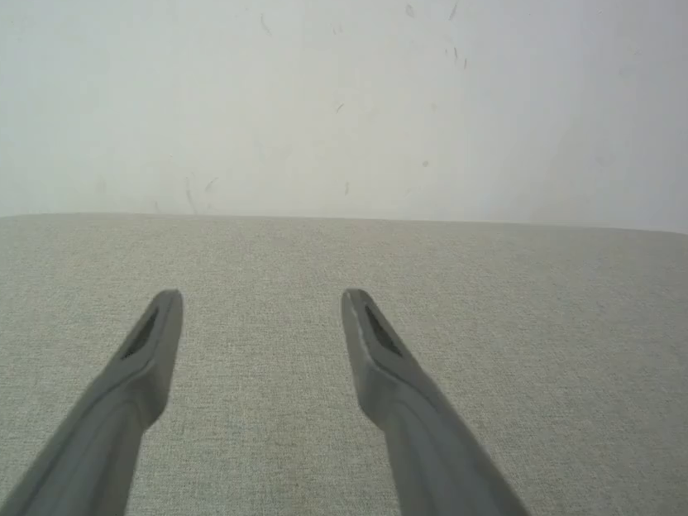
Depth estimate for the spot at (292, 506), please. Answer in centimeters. 20.7
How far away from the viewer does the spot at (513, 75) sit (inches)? 25.7
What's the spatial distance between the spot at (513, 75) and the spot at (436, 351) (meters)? 0.523
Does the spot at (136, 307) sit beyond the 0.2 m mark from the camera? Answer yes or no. yes
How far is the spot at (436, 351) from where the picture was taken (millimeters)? 308
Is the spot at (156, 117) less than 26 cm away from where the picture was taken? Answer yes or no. no
